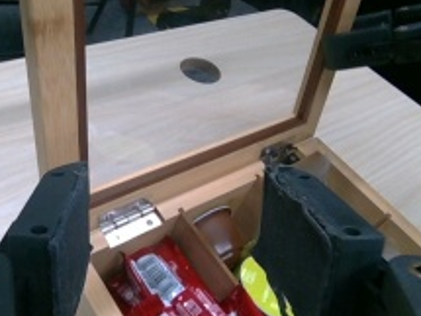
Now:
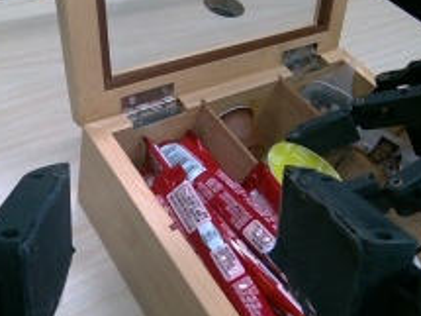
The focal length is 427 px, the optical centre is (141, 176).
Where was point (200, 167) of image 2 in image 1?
[179, 286]
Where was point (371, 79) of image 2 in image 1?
[347, 173]
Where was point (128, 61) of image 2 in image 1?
[107, 174]
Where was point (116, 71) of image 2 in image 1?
[92, 189]
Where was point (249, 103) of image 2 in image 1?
[227, 202]
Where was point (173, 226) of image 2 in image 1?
out of view
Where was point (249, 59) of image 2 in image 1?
[227, 160]
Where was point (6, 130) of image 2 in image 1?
out of view
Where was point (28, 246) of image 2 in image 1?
on the gripper
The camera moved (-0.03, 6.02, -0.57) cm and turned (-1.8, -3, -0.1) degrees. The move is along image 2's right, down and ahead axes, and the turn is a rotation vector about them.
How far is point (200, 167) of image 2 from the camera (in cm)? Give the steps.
In image 1: (179, 286)
Lens distortion: small
With the camera's turn undone = (179, 286) rotated by (1.8, 3, 0.1) degrees = (201, 273)
Disparity in y = 273 − 167 = 106 px
Pixels from centre = 273 − 176 = 97 px
Depth = (focal length × move down − pixels from centre × move ahead) / disparity = (427 × 6.02 − 97 × (-0.57)) / 106 = (2570.54 − (-55.29)) / 106 = 2625.83 / 106 = 24.8 cm
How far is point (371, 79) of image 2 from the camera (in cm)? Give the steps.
In image 1: (347, 173)
Lens distortion: small
With the camera's turn undone = (347, 173) rotated by (1.8, 3, 0.1) degrees = (375, 160)
Disparity in y = 160 − 79 = 81 px
Pixels from centre = 160 − 176 = -16 px
Depth = (focal length × move down − pixels from centre × move ahead) / disparity = (427 × 6.02 − (-16) × (-0.57)) / 81 = (2570.54 − 9.12) / 81 = 2561.42 / 81 = 31.6 cm
